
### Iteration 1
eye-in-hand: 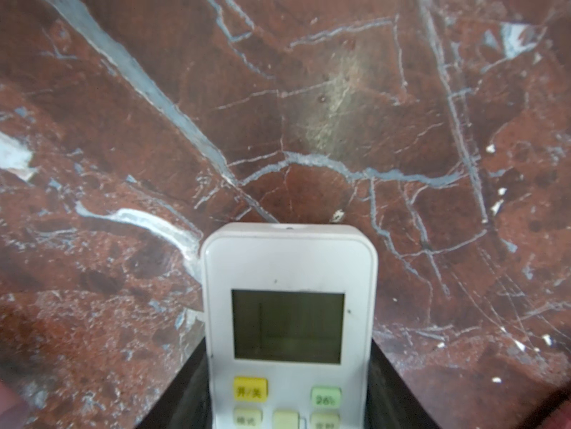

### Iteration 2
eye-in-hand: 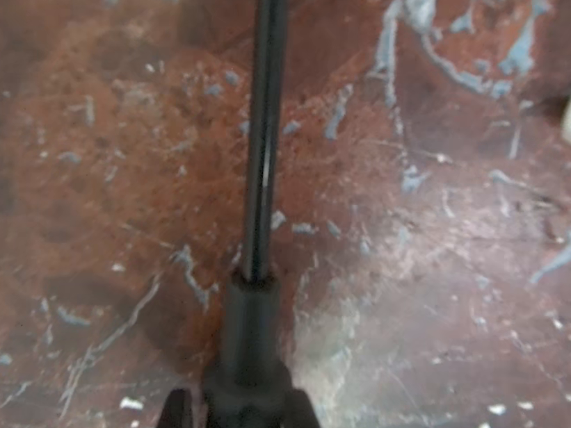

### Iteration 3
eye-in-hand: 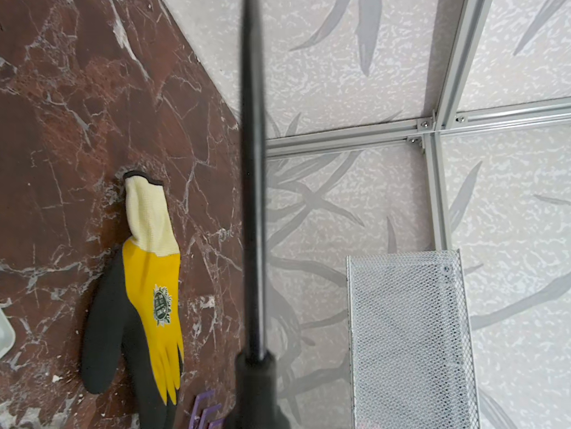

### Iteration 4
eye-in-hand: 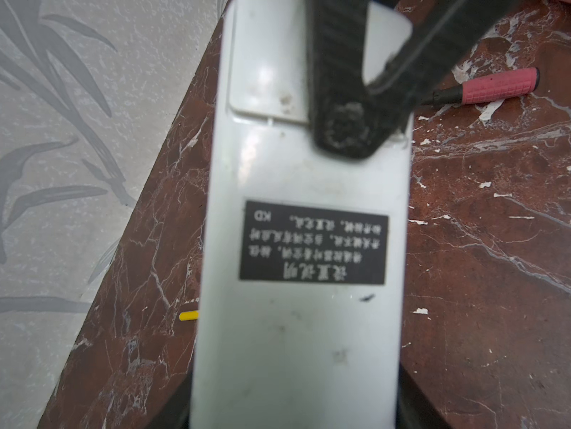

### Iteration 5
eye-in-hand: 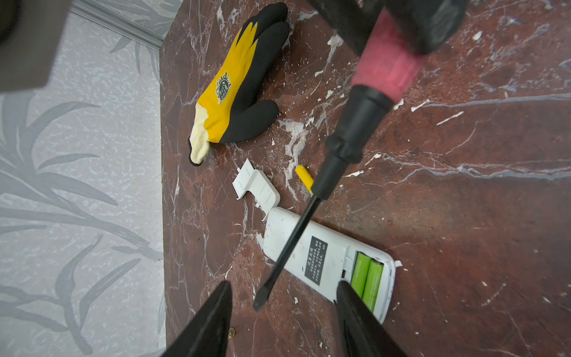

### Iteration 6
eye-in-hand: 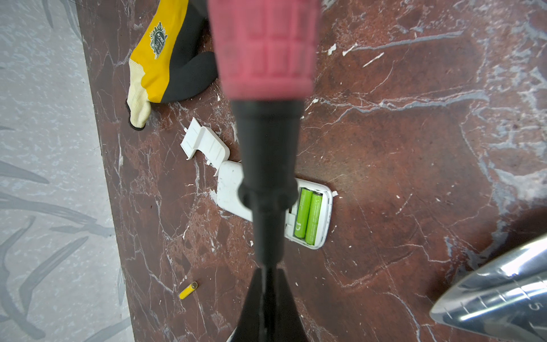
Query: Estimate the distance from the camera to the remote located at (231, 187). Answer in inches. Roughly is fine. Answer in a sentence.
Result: That's 8 inches.
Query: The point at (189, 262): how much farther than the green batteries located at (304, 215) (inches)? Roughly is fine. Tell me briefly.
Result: About 5 inches.
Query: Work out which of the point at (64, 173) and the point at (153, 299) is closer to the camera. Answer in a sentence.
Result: The point at (153, 299) sits closer.
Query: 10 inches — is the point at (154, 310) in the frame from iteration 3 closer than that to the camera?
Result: No.
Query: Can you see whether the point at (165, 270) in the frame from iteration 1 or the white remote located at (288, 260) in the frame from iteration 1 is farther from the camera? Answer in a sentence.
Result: The point at (165, 270) in the frame from iteration 1 is further away.
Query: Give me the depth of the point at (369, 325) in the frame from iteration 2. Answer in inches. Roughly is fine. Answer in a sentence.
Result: It's 4 inches away.
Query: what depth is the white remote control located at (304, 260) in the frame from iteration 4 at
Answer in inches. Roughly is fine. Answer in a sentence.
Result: Its depth is about 2 inches.
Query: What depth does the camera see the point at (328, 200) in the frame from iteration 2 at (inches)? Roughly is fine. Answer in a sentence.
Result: It's roughly 4 inches from the lens.
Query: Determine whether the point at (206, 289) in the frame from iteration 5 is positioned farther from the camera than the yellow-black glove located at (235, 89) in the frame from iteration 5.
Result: Yes.
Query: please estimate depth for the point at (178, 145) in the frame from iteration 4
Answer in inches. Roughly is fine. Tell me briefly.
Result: 19 inches.
